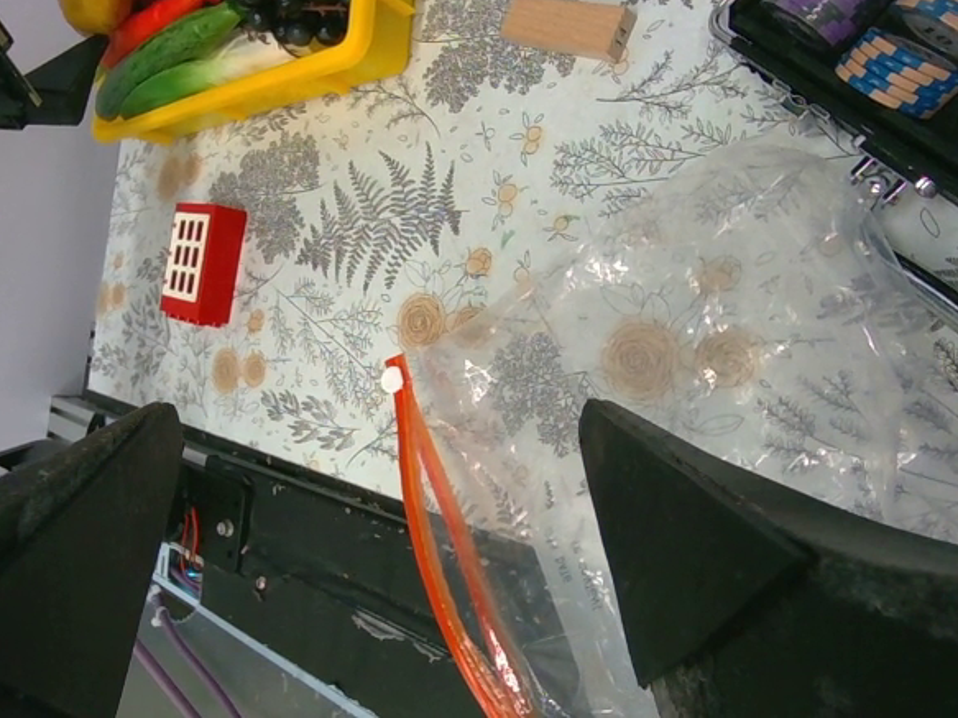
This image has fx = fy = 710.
wondering how long the red block is
In centimeters, please. Tell me briefly.
Best guess, 10.0 cm.

What's the range from the camera to the red block in centimeters? Tell me briefly.
57.9 cm or so.

From the camera, how far is the yellow tray in centimeters? Tell me briefly.
About 45.3 cm.

Distance, the yellow tray @ [368, 56] to the red block @ [209, 225] in centimeters? Answer in a sentence.
They're about 20.4 cm apart.

